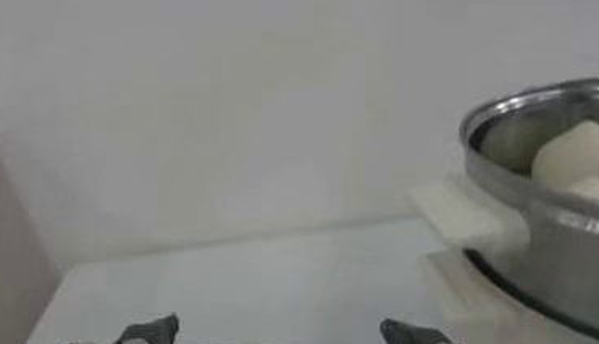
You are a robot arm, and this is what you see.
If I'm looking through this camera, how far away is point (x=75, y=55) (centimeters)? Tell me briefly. I'd say 61.8 cm.
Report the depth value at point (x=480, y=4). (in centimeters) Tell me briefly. Approximately 63.3 cm.
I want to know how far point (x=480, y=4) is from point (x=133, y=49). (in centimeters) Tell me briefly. It comes to 40.6 cm.
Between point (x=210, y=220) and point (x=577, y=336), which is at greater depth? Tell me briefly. point (x=210, y=220)
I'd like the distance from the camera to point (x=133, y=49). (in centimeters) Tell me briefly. Looks like 62.0 cm.
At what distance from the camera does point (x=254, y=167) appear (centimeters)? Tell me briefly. The depth is 68.5 cm.
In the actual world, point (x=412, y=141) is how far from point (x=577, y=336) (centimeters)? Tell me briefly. Estimated: 42.7 cm.
